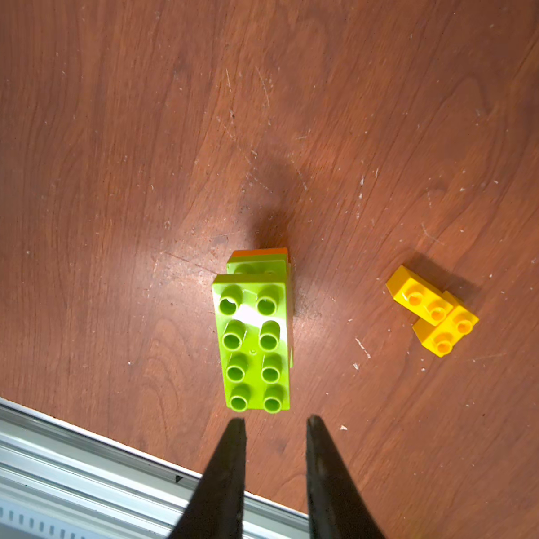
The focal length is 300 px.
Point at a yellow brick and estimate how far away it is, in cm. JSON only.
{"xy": [414, 293], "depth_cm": 17.4}
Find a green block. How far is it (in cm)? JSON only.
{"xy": [249, 296], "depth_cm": 13.8}
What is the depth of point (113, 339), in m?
0.233
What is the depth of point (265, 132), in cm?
17.3
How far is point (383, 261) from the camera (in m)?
0.193
